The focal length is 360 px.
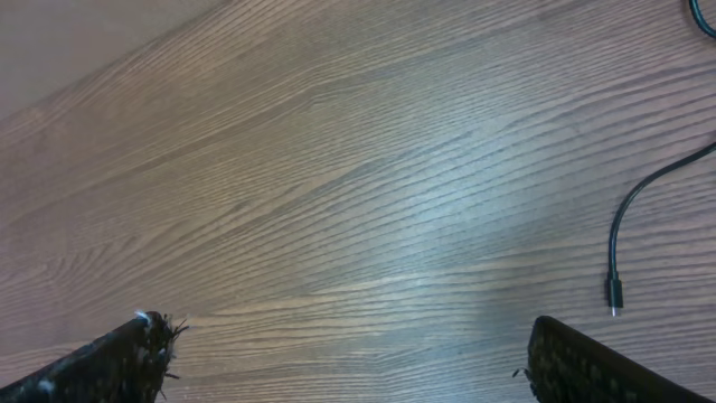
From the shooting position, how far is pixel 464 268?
34.4 cm

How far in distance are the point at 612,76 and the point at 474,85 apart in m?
0.114

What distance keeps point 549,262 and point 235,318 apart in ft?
1.123

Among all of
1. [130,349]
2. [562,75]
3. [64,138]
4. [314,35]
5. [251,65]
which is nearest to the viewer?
[130,349]

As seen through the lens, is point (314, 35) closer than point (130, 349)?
No

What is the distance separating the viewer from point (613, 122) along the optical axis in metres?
0.308

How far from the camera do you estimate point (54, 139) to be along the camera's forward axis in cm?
55.7

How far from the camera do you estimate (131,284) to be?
0.486 meters

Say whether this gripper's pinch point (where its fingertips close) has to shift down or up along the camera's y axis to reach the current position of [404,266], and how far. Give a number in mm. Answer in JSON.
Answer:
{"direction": "down", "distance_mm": 32}

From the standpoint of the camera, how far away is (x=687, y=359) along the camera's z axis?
0.284m

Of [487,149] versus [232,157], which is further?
[232,157]

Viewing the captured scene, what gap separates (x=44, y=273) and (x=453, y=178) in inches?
24.25

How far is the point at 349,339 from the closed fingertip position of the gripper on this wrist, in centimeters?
30.5

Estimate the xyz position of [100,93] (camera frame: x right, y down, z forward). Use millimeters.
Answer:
(-374, -156, 527)

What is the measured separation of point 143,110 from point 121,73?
7.5 centimetres

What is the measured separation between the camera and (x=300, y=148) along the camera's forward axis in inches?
16.11

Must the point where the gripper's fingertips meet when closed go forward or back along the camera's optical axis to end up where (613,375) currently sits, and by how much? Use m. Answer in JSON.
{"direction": "back", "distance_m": 0.029}

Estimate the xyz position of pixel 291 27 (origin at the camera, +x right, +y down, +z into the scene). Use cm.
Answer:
(-7.4, -20.1, 42.2)

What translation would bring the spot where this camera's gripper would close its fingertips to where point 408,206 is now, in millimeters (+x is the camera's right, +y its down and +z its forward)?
(54, -28, 270)

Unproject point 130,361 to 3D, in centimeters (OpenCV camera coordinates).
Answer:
(-4.7, 3.4, 7.5)

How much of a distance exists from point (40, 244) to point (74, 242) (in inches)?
2.99

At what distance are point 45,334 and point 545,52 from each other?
75.1cm

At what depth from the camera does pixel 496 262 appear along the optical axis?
33.4 cm

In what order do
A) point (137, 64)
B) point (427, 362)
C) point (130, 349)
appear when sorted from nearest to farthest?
point (130, 349)
point (427, 362)
point (137, 64)

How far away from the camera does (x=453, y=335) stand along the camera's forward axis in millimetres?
344

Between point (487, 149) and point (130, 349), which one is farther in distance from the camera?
point (487, 149)

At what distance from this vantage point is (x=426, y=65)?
0.365 meters
